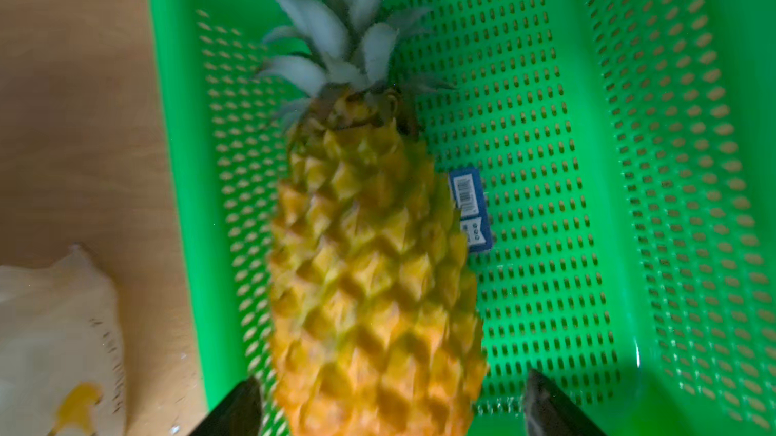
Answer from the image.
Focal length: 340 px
Which direction and how far sideways to align the fingertips with the white plastic bag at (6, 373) in cm? Digits only. Use signs: + is right.
Answer: -22.9
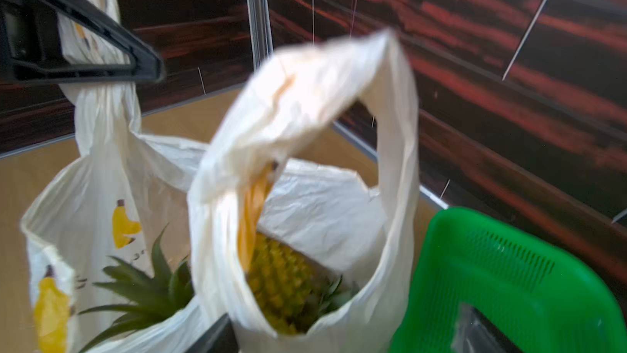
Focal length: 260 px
Which direction and how far sideways to align the fingertips with the white plastic bag at (348, 226) in cm? Digits only. Count right as positive.
Answer: 0.2
